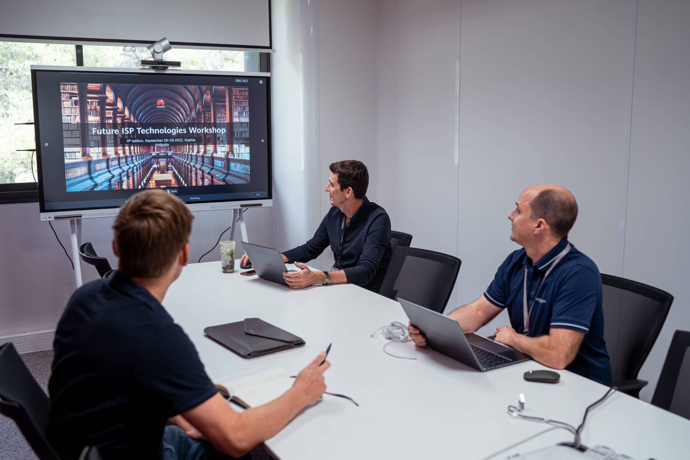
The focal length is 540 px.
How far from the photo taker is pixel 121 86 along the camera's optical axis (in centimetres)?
399

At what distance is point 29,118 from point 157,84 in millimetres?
1076

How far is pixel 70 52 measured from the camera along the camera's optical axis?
4270 mm

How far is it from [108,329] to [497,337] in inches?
50.9

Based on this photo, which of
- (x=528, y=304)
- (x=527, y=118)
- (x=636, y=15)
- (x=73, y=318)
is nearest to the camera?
(x=73, y=318)

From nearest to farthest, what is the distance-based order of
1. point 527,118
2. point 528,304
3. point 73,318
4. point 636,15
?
point 73,318 < point 528,304 < point 636,15 < point 527,118

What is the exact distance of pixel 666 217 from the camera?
2.78 m

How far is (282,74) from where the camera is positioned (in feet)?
15.8

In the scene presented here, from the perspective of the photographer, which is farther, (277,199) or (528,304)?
(277,199)

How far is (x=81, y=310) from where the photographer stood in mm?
1256

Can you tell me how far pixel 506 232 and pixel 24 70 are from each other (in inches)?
149

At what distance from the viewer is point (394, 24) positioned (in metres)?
4.52

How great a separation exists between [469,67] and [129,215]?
311cm

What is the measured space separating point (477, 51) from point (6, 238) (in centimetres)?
374

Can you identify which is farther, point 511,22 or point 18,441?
point 511,22

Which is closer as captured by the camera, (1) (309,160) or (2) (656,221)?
(2) (656,221)

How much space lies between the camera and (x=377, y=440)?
1308mm

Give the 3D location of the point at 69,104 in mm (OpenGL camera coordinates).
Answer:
(-1954, 892, -3854)

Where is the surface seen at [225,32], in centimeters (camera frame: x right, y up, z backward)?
(-100, 166, -456)

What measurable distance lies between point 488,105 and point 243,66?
2.42 m

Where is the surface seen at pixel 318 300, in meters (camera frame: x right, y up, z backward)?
(-0.12, -0.33, -2.54)

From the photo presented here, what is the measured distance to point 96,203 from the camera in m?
4.01

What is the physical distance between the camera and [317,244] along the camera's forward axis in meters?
3.55
